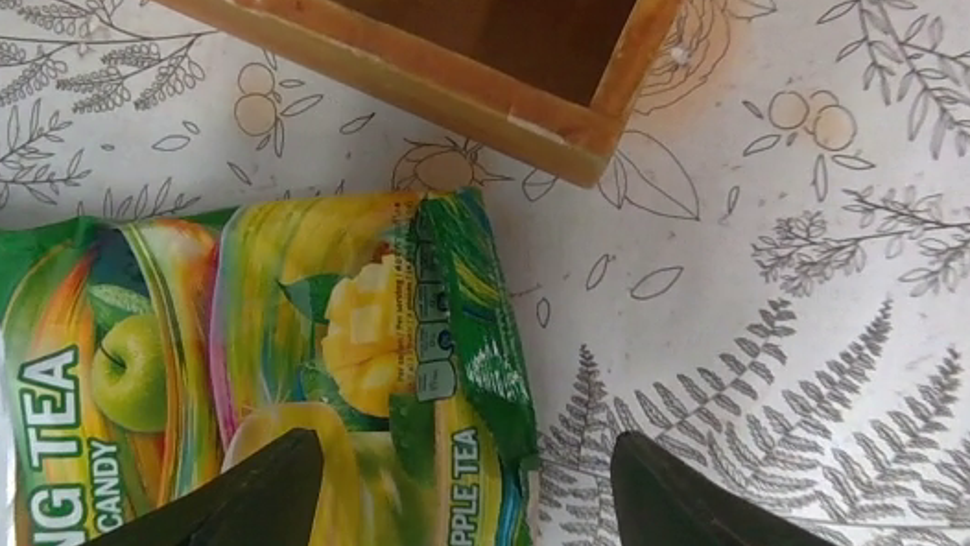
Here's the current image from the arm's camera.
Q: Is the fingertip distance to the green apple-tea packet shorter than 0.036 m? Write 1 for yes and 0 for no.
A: 0
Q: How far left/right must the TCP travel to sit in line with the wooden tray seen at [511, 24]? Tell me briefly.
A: Maybe 0.010 m to the right.
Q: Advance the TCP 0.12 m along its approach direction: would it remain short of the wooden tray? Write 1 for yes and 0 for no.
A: 0
